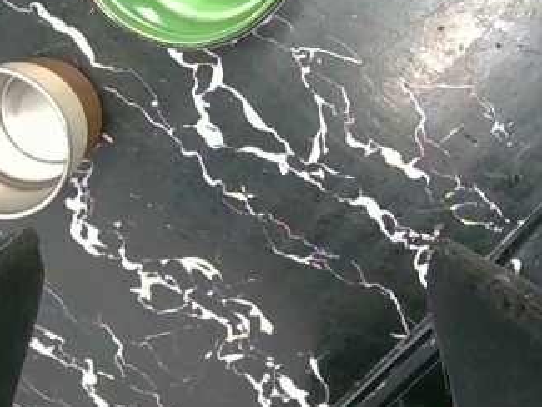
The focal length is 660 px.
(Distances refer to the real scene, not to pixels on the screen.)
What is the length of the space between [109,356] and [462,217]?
9.89 inches

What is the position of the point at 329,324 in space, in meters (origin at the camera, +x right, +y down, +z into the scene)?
(0.038, 0.079, 0.438)

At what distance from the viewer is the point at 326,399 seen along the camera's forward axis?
45.7 centimetres

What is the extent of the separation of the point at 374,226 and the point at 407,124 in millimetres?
67

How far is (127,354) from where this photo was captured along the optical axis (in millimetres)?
448

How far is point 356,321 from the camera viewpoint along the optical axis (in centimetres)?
43.7

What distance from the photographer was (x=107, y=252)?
0.423 metres

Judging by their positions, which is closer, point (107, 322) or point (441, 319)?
point (441, 319)

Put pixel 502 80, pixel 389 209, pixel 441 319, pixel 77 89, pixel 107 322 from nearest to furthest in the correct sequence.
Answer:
1. pixel 441 319
2. pixel 77 89
3. pixel 502 80
4. pixel 389 209
5. pixel 107 322

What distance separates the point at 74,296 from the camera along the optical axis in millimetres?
434

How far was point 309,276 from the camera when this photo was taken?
427 millimetres

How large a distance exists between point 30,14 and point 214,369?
0.848 ft

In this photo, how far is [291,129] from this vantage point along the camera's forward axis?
1.296 ft

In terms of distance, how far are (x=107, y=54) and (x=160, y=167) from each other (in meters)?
0.076

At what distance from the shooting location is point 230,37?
0.271m

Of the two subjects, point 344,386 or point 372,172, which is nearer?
point 372,172

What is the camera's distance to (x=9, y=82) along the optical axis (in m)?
0.388

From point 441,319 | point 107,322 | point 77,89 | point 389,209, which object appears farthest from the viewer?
point 107,322

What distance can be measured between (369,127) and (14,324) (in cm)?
29.4

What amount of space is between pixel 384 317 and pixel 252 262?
0.094m

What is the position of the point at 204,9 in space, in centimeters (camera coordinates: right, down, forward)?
(-3.8, -11.1, 36.8)

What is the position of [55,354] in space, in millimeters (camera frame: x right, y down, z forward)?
(-148, 104, 449)

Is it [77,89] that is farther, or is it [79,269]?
[79,269]
